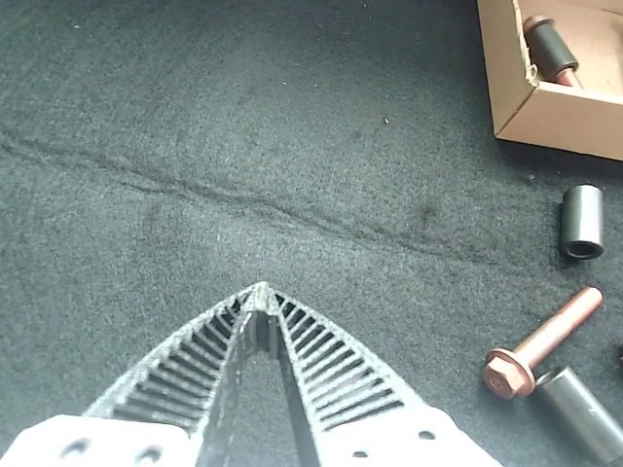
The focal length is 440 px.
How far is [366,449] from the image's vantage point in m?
0.073

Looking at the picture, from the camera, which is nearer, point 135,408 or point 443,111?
point 135,408

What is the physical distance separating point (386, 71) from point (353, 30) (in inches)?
1.35

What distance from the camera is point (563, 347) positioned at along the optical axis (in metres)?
0.184

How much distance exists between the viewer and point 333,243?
0.188 m

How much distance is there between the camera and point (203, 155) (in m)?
0.201

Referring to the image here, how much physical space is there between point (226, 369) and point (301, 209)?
10.7 cm

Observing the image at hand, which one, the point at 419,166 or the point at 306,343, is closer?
the point at 306,343

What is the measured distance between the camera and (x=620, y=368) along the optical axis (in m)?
0.185

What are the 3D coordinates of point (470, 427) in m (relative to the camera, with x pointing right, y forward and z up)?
(0.061, 0.161, -0.072)

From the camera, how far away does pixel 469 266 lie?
0.633 feet

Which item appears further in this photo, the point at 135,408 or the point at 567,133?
the point at 567,133

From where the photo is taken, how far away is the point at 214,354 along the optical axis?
0.321 ft

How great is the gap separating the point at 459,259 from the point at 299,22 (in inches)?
6.29

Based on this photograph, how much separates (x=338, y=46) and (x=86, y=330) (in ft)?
0.630

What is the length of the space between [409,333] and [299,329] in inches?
3.25

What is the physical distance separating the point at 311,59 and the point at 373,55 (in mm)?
37

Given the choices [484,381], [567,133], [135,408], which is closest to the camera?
[135,408]

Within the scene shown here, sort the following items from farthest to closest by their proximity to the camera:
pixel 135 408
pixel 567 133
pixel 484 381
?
pixel 567 133
pixel 484 381
pixel 135 408

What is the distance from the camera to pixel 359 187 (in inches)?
8.08

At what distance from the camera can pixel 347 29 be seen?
257 mm

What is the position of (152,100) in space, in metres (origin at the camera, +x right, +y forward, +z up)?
(-0.072, 0.212, 0.061)

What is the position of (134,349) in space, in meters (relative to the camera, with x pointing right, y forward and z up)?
(-0.059, 0.157, -0.043)
